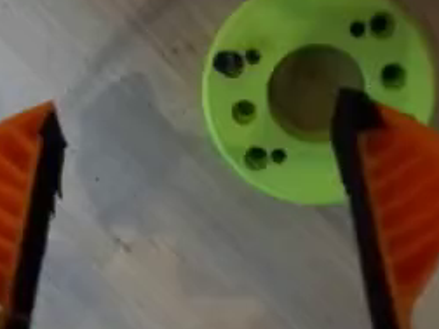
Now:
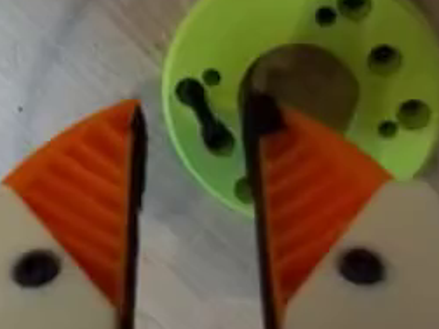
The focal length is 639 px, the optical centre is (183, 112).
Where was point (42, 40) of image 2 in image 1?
[73, 45]
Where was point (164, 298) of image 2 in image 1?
[168, 279]
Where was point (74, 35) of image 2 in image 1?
[101, 41]
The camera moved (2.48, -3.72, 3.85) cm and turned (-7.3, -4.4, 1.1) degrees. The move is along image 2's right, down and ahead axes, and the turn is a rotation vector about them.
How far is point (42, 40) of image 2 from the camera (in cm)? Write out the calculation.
Same point in image 1: (73, 45)
Lens distortion: small
Without the rotation = (73, 45) rotated by (7.3, 4.4, -1.1) degrees = (119, -36)
Shift in x = 119 - 42 = 77 px
Pixels from centre = 119 - 183 = -64 px
Depth = (focal length × move right - pixels from centre × move ahead) / shift = (639 × 2.48 - (-64) × 3.85) / 77 = (1584.72 - (-246.4)) / 77 = 1831.12 / 77 = 23.8 cm
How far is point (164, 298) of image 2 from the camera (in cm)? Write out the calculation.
Same point in image 1: (168, 279)
Lens distortion: small
Without the rotation = (168, 279) rotated by (7.3, 4.4, -1.1) degrees = (219, 194)
Shift in y = 194 - 298 = -104 px
Pixels from centre = 194 - 112 = 82 px
Depth = (focal length × move down - pixels from centre × move ahead) / shift = (639 × (-3.72) - 82 × 3.85) / (-104) = (-2377.08 - 315.7) / (-104) = -2692.78 / (-104) = 25.9 cm
